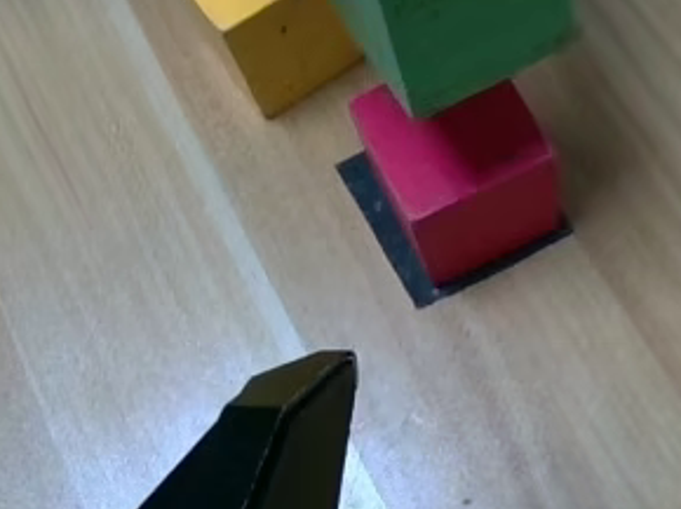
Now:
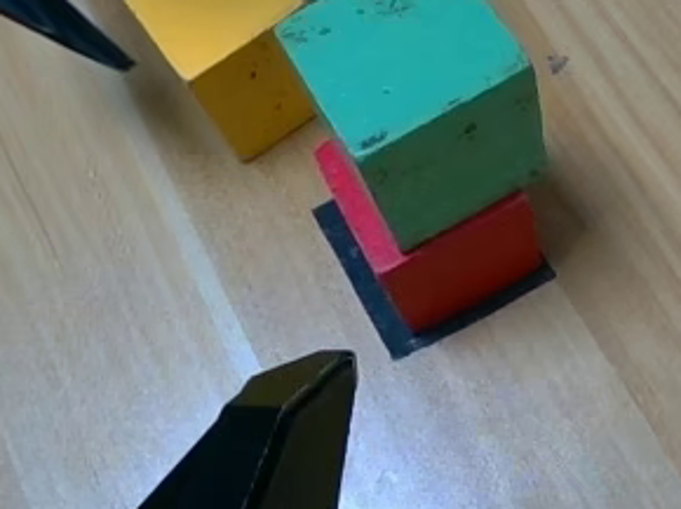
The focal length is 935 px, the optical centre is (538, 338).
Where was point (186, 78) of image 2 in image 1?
[220, 29]
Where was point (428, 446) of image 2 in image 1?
[452, 391]
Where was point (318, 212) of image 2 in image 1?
[341, 167]
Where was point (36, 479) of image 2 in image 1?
[62, 419]
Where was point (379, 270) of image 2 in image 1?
[403, 221]
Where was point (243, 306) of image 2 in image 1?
[267, 255]
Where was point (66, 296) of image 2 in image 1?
[91, 244]
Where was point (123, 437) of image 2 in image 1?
[149, 380]
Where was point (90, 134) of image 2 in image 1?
[112, 89]
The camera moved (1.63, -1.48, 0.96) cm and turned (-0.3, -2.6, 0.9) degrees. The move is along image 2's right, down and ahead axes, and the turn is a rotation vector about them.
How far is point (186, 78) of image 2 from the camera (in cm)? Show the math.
Match in image 1: (220, 29)
Lens distortion: small
With the camera's turn undone = (220, 29) rotated by (0.3, 2.6, -0.9) degrees = (261, 33)
Shift in x = 261 - 186 = 75 px
Pixels from centre = 261 - 538 = -277 px
Depth = (focal length · move right - pixels from centre · move ahead) / shift = (935 · 1.63 - (-277) · 0.96) / 75 = (1524.05 - (-265.92)) / 75 = 1789.97 / 75 = 23.9 cm
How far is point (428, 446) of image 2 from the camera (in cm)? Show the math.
Match in image 1: (452, 391)
Lens distortion: small
With the camera's turn undone = (452, 391) rotated by (0.3, 2.6, -0.9) degrees = (495, 387)
Shift in x = 495 - 428 = 67 px
Pixels from centre = 495 - 538 = -43 px
Depth = (focal length · move right - pixels from centre · move ahead) / shift = (935 · 1.63 - (-43) · 0.96) / 67 = (1524.05 - (-41.28)) / 67 = 1565.33 / 67 = 23.4 cm
